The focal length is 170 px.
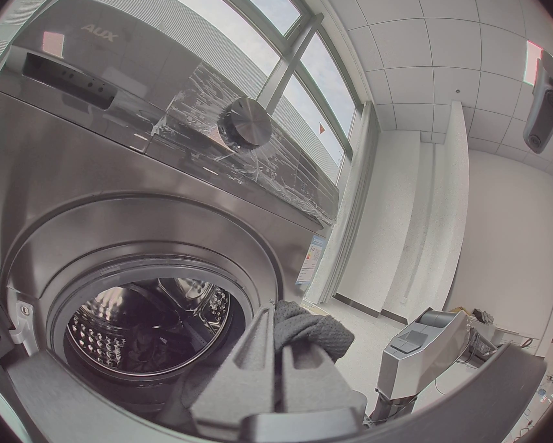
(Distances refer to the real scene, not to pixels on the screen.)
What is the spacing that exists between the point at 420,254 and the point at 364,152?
62.58 inches

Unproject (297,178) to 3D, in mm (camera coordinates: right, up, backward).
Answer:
(33, 66, -255)

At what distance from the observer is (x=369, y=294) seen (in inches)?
78.68

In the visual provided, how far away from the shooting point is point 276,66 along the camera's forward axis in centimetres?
95.8

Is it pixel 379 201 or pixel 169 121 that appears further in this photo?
pixel 379 201

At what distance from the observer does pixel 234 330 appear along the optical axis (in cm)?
29.3

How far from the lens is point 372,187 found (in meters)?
2.28

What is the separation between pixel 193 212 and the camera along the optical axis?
0.17 metres

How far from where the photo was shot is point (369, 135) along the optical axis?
197.8 cm

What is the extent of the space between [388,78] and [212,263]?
2678 mm

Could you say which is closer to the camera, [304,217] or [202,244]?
[202,244]

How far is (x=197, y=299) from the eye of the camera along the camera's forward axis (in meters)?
0.52

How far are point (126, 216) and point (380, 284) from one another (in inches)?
99.07

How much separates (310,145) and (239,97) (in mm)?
1503

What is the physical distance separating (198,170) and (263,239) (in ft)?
0.42

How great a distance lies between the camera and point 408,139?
2082 millimetres

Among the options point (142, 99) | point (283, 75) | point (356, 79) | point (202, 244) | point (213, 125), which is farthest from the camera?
point (356, 79)

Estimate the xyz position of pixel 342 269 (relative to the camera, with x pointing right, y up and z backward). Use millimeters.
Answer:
(892, -653, -2152)

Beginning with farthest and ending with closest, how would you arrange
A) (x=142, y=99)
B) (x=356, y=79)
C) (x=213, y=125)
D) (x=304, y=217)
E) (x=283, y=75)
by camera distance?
(x=356, y=79) > (x=283, y=75) > (x=304, y=217) > (x=213, y=125) > (x=142, y=99)

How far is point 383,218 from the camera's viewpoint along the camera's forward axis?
2.11 metres

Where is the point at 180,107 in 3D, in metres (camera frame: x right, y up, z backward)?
(-0.085, 0.101, -0.118)

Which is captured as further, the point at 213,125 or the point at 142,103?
the point at 213,125

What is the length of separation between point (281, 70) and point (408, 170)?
2230 millimetres
